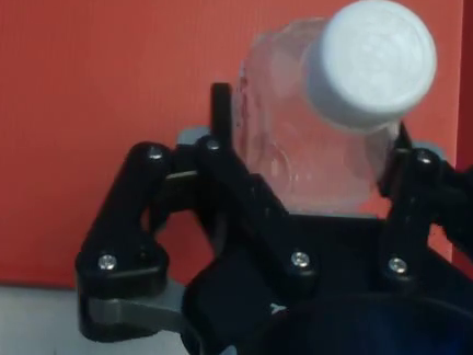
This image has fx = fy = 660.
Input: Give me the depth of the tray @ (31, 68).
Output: about 37.7 centimetres
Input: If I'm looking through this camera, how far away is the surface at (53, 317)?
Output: about 36.0 centimetres
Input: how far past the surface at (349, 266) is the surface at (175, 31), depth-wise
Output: about 25.8 centimetres
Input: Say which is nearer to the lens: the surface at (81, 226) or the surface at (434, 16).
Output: the surface at (81, 226)
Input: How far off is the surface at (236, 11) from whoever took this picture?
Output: about 40.7 centimetres
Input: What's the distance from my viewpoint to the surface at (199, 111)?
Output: about 39.4 centimetres
